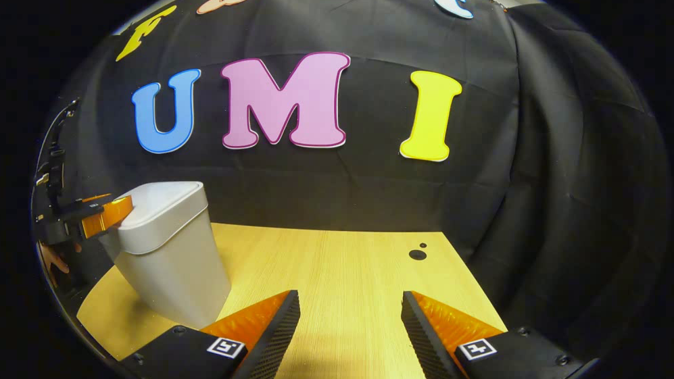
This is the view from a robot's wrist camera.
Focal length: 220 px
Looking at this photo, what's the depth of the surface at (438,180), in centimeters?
Approx. 60.3 centimeters.
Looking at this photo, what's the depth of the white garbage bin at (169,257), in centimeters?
Approx. 22.1 centimeters.
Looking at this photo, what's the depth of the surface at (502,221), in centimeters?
Approx. 62.1 centimeters.
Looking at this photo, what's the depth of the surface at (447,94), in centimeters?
Approx. 48.7 centimeters.
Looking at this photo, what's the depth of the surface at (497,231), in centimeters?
Approx. 64.2 centimeters.
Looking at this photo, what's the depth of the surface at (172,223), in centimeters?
Approx. 23.6 centimeters.
